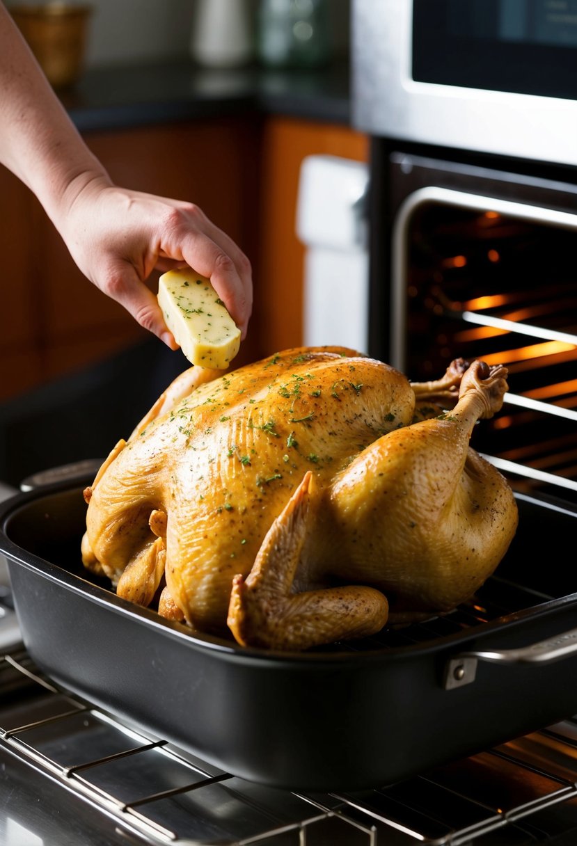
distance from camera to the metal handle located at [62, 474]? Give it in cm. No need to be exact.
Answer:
approximately 140 cm
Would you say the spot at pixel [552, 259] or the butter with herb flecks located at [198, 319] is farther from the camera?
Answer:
the spot at pixel [552, 259]
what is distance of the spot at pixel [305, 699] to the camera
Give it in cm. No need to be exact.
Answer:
approximately 107 cm
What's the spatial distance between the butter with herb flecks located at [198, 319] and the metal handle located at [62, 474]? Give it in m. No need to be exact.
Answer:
approximately 0.23 m
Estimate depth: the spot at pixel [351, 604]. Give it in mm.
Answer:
approximately 1144 mm
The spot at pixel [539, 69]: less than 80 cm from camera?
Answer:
no
